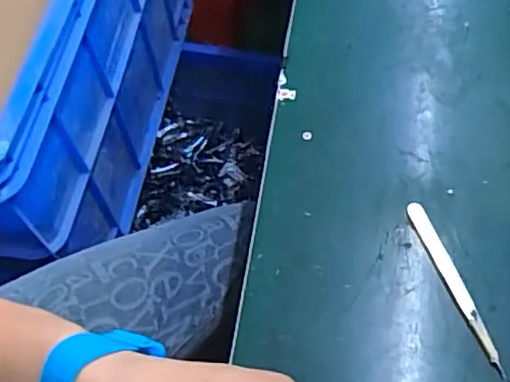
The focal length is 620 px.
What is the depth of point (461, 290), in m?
0.401
